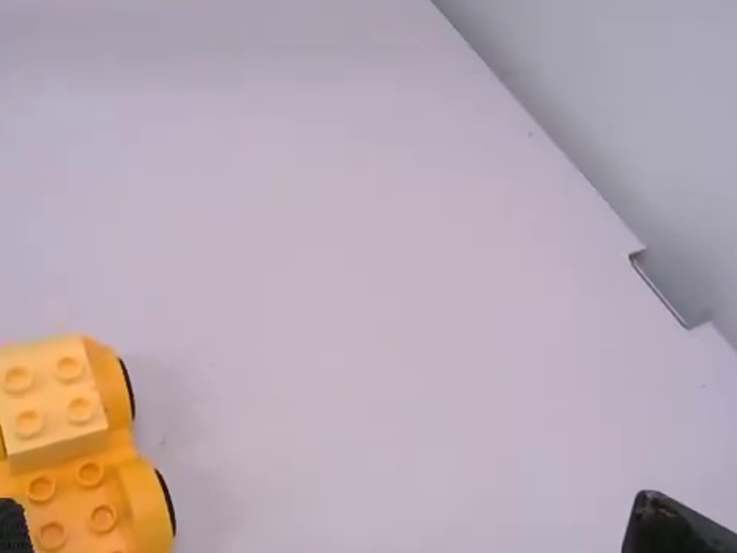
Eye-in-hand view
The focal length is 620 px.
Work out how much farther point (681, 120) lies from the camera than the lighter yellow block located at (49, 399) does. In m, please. approx. 0.267 meters
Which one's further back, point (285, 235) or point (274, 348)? point (285, 235)
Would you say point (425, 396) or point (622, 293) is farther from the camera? point (622, 293)
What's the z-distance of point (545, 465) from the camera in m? approx. 0.311 meters
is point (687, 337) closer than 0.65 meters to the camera yep
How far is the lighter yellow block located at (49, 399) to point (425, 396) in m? approx. 0.176 meters
